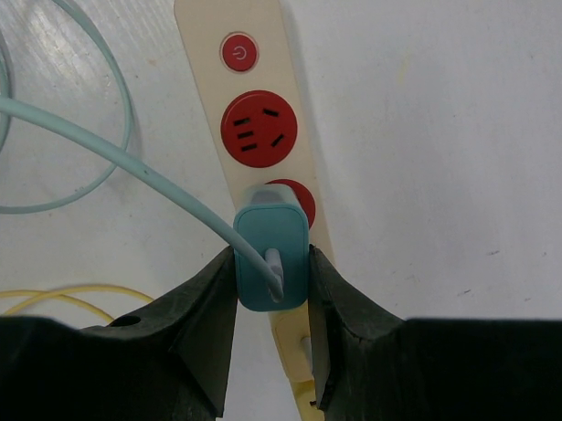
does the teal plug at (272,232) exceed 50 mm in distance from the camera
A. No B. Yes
B

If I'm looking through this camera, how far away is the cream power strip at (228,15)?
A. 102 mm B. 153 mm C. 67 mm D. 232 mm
B

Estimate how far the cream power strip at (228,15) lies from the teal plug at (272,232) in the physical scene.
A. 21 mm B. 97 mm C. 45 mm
B

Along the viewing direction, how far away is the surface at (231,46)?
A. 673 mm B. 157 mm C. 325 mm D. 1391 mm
B

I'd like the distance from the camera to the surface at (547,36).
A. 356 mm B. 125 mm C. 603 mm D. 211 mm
D

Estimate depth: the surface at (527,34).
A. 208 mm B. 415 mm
A

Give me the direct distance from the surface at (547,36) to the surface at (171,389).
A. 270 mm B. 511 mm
A

